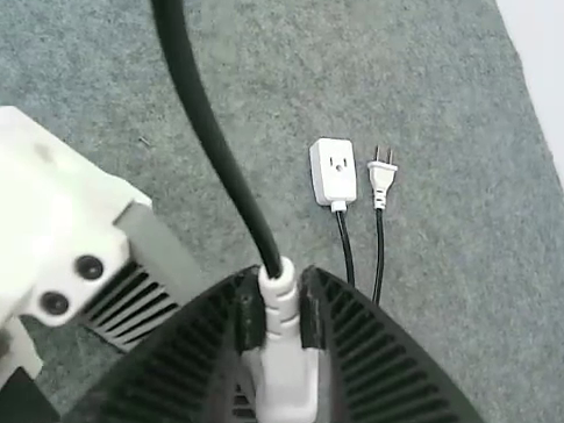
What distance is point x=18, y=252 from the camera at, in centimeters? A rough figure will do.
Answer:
10
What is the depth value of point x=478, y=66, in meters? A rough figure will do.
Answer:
0.51
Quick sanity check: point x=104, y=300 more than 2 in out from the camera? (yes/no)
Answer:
Yes.
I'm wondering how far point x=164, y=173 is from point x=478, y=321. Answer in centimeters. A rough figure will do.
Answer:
28
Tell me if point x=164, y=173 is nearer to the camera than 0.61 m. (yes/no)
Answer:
Yes.
